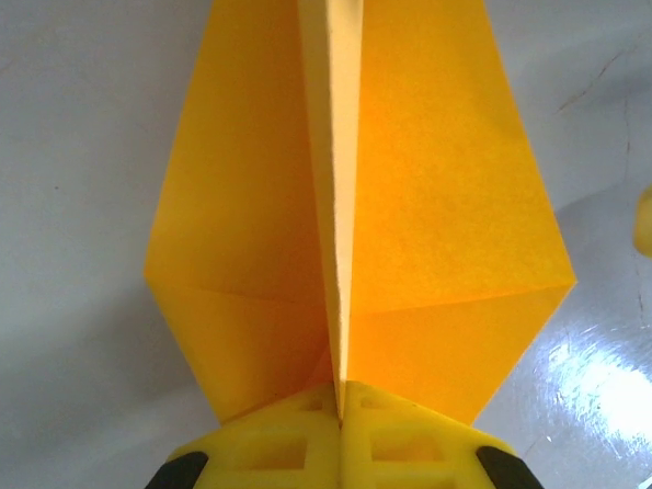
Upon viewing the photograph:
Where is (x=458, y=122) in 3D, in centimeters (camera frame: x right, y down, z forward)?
(3.1, -2.8, 9.9)

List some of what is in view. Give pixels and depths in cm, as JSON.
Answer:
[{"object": "paper plane", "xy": [433, 201], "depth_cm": 9.5}]

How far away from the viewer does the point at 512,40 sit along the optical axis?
125 mm

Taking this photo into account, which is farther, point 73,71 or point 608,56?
point 608,56

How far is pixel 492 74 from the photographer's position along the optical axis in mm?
106

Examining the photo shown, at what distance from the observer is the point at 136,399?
100 mm

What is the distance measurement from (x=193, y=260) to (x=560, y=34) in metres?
0.131

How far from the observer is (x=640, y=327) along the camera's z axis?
197mm

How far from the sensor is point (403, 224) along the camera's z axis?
0.309 ft

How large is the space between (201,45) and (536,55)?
10.1cm

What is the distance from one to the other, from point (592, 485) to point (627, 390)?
0.051m

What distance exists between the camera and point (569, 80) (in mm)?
139

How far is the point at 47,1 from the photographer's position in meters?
0.077

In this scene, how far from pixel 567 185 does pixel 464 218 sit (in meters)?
0.080

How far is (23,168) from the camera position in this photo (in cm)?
8.1

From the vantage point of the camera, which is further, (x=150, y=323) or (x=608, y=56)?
(x=608, y=56)

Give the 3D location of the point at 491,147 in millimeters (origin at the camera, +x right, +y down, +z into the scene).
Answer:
(39, -23, 99)

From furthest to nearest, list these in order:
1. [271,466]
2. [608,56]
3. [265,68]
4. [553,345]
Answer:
[553,345] > [608,56] > [265,68] > [271,466]
